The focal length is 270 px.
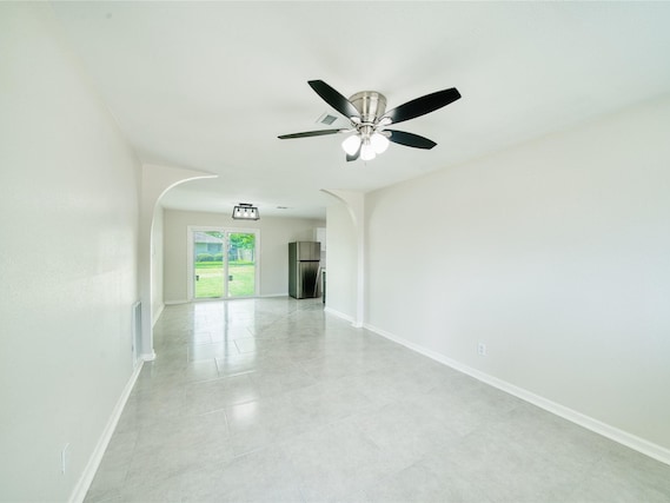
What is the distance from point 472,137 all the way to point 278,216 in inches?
245

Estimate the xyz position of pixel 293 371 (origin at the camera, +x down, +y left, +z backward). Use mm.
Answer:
(1361, 463, -3054)

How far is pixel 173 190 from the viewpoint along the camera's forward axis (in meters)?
4.60

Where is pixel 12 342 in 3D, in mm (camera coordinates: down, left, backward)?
(318, 1132, -958)

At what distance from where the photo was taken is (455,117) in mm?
2021

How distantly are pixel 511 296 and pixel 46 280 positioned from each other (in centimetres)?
332

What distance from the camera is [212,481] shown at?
1.60 m

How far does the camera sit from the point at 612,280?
6.45 feet

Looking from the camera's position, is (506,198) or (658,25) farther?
(506,198)

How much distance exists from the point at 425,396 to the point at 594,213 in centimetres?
208

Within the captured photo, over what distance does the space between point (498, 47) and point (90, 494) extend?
323 centimetres

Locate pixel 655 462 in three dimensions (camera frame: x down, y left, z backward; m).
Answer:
(1.38, -2.10, -1.73)

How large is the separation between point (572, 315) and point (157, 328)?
5.75m

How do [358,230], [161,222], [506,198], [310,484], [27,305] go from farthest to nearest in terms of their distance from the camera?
[161,222] → [358,230] → [506,198] → [310,484] → [27,305]

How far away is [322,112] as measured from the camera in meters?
1.95

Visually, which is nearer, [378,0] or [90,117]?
[378,0]

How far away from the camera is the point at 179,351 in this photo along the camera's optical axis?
366cm

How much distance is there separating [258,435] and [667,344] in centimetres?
287

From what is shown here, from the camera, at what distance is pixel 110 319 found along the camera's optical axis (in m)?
2.05

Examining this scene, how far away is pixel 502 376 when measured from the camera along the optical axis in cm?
267

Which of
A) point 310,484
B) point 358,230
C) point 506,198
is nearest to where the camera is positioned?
point 310,484

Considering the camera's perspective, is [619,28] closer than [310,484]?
Yes

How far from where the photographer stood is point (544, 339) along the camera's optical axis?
2349 millimetres
